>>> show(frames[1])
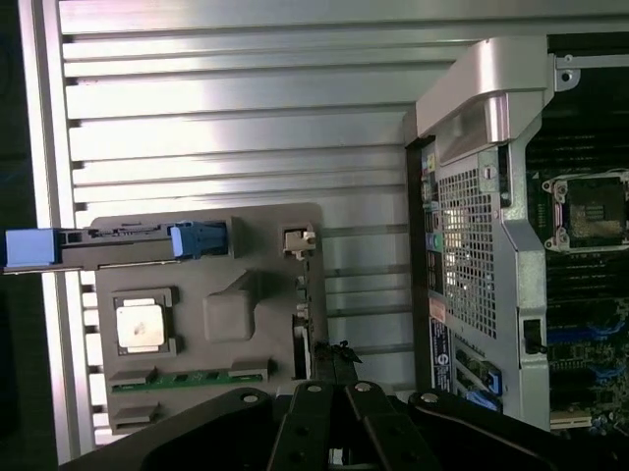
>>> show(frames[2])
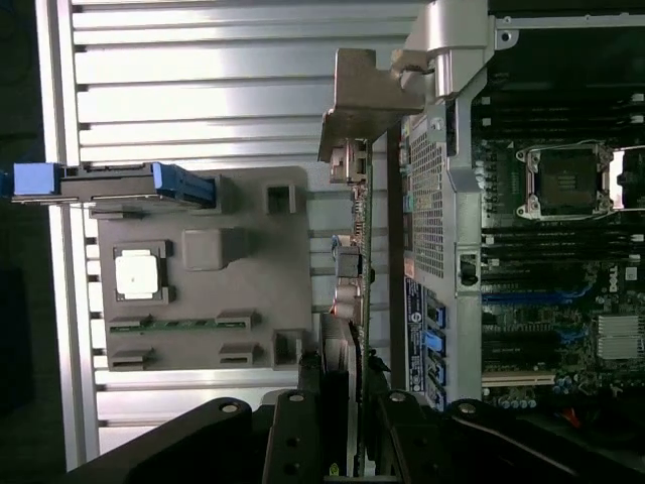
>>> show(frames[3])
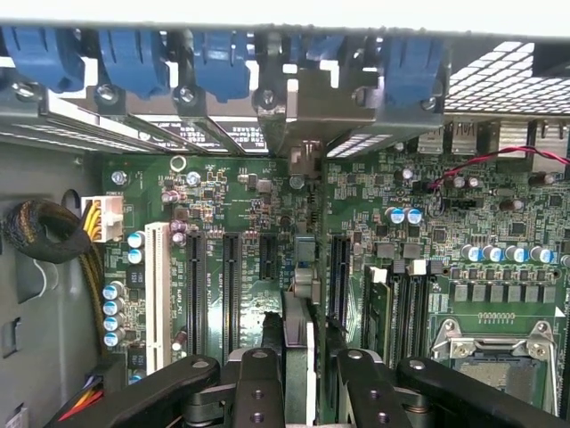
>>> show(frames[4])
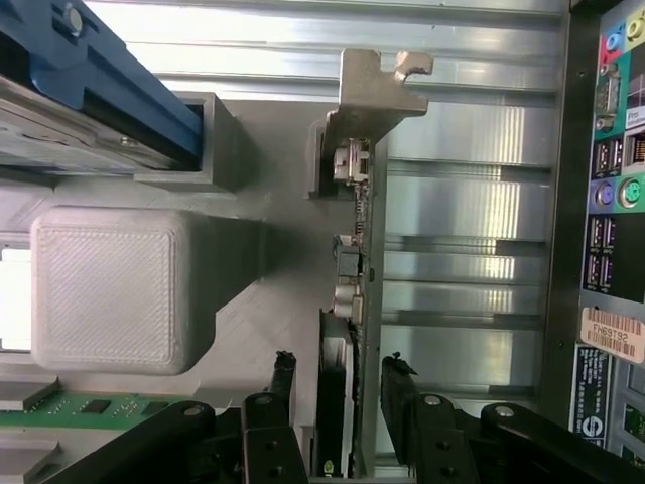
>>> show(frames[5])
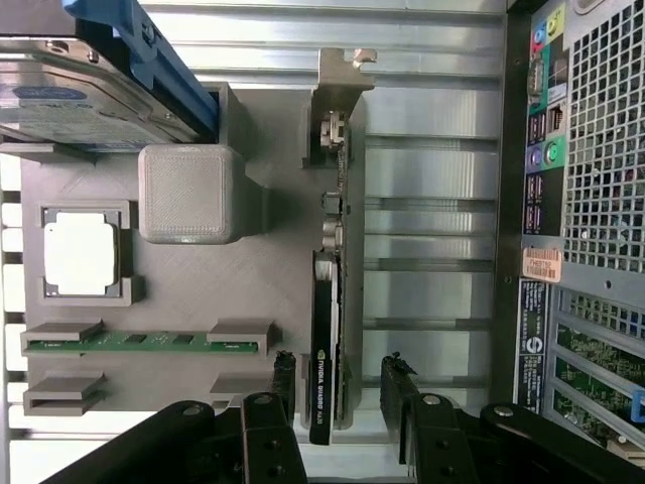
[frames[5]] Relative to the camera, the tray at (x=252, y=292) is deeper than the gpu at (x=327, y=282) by 3 inches.
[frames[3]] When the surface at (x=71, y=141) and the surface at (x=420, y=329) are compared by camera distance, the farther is the surface at (x=420, y=329).
